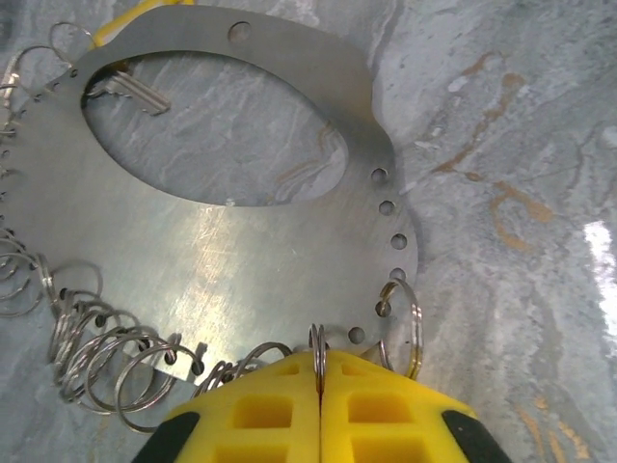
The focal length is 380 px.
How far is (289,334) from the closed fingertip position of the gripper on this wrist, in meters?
0.01

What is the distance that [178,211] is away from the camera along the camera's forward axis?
0.408ft

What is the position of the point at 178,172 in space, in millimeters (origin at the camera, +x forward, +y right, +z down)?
(130, -46, -21)

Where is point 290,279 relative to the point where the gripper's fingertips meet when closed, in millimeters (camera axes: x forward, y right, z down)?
(14, -8, -22)

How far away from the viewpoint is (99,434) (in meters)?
0.11

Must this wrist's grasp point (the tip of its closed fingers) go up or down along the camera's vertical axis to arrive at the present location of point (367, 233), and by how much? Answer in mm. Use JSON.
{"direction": "up", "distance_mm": 35}

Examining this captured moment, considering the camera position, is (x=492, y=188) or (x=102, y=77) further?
(x=102, y=77)

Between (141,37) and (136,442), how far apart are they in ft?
0.47

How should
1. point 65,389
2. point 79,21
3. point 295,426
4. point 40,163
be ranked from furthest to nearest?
point 79,21
point 40,163
point 65,389
point 295,426

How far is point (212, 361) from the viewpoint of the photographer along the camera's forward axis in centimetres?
10.7

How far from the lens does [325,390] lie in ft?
0.23

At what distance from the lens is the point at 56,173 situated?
5.71 inches

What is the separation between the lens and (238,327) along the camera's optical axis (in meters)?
0.11

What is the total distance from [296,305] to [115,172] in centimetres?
8.6

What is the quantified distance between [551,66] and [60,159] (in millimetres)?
170

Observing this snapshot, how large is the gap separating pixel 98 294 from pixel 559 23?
0.16 m

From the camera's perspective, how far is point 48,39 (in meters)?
0.17

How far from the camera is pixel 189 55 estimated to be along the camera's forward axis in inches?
5.64

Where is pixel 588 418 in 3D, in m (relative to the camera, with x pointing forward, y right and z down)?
(0.079, 0.058, 0.039)

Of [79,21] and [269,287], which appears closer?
[269,287]

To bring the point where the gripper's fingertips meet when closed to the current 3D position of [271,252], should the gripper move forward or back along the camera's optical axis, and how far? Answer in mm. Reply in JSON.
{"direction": "forward", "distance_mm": 18}

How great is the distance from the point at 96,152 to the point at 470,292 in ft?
0.45

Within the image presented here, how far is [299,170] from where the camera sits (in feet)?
0.38

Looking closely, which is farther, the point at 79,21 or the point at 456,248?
the point at 79,21

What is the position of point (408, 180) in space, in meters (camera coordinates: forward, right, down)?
(0.105, 0.026, -0.014)

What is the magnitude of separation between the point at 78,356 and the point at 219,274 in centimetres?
5.3

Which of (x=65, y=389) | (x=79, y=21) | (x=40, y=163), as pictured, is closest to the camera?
(x=65, y=389)
